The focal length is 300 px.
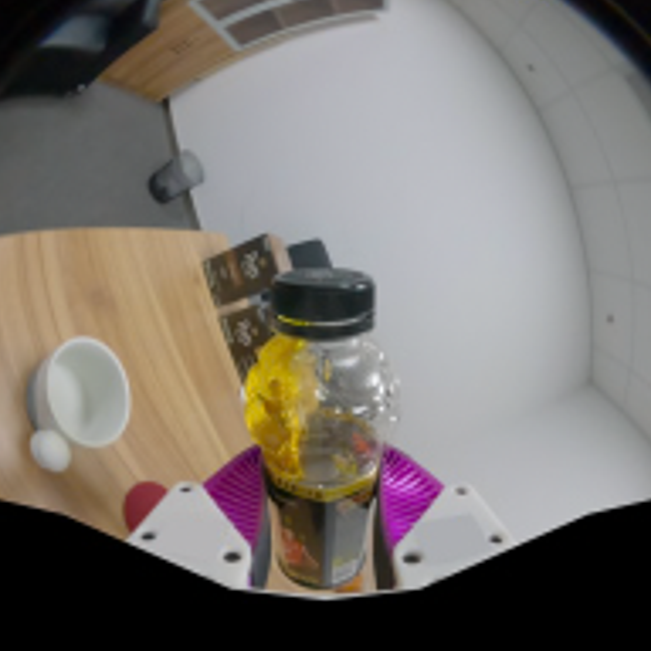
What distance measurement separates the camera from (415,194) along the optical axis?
5.198ft

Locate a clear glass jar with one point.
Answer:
(327, 435)

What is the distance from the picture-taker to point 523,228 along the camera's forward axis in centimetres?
152.8

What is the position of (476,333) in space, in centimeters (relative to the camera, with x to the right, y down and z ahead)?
(97.5, 5.1, 174.3)

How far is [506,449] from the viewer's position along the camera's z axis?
1.64 meters

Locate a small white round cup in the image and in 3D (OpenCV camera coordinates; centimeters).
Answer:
(83, 384), at (-23.4, 5.6, 20.7)

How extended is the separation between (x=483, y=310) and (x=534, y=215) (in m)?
0.77

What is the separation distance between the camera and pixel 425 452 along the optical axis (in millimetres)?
1976

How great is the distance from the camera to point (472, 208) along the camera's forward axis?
5.097 ft

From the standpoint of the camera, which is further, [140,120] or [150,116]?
[150,116]

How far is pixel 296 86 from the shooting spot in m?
1.46

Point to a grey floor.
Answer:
[76, 164]

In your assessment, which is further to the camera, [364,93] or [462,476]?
[462,476]

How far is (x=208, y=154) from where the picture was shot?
5.416 ft

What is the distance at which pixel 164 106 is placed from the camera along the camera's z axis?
157.6cm

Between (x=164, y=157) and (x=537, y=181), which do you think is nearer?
(x=537, y=181)

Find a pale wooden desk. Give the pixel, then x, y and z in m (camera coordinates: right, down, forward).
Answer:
(83, 293), at (-0.289, -0.040, 0.261)

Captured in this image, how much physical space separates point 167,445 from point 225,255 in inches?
13.99

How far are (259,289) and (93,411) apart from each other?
1.236 ft

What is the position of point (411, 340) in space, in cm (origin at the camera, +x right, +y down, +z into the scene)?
(54.3, 9.4, 180.8)

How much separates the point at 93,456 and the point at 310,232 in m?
1.67
